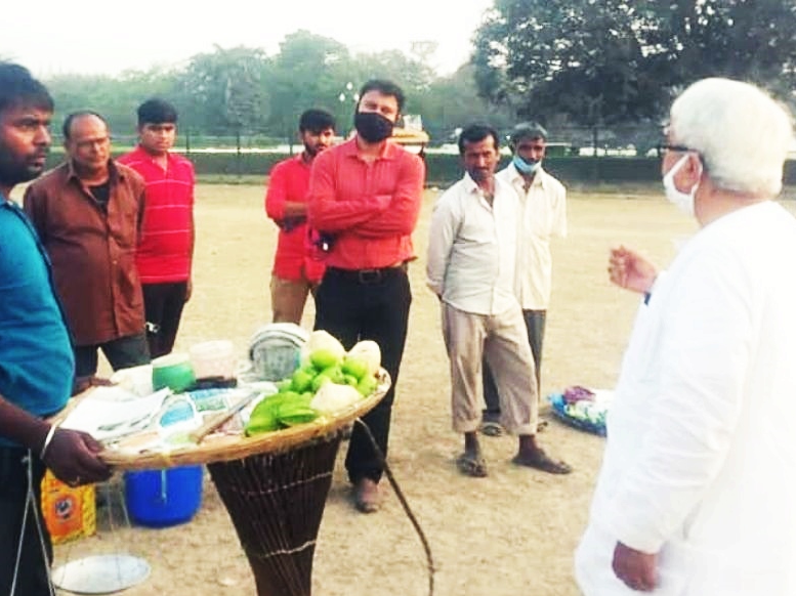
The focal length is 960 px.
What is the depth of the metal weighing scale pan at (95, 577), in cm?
385.9
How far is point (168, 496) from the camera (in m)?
4.320
